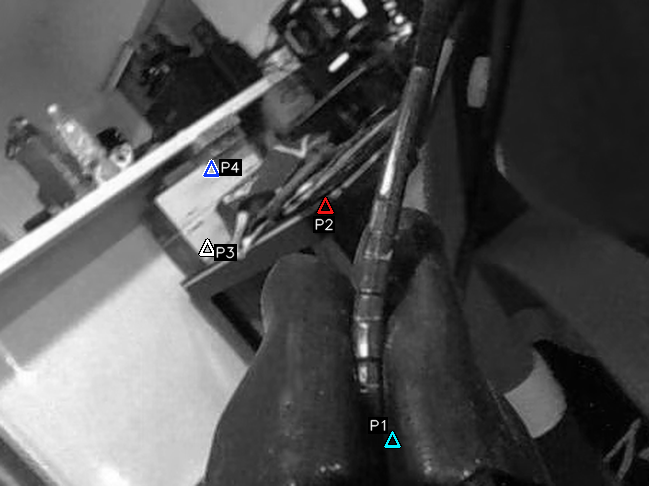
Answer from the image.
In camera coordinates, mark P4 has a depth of 150 cm.
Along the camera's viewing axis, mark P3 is 142 cm out.
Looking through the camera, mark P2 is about 101 cm away.
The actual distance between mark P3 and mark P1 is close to 139 cm.
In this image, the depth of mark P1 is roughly 6 cm.
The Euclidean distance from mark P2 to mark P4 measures 58 cm.
